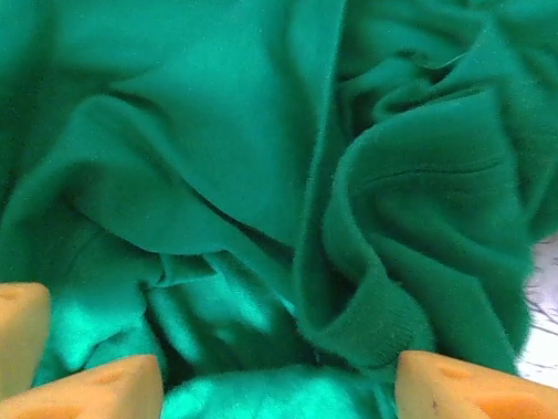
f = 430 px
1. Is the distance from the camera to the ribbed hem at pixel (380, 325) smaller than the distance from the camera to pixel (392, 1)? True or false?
True.
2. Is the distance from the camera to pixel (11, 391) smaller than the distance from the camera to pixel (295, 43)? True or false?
True.
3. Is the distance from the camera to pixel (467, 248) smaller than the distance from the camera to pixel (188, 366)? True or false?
True.
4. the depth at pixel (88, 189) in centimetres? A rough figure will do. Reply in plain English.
I'd estimate 15 centimetres.
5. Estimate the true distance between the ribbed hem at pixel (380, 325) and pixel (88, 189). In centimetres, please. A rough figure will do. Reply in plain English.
About 11 centimetres apart.
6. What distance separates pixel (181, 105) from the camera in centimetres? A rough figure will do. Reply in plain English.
15 centimetres.
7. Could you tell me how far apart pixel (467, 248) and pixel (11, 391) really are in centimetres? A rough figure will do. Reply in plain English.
approx 11 centimetres
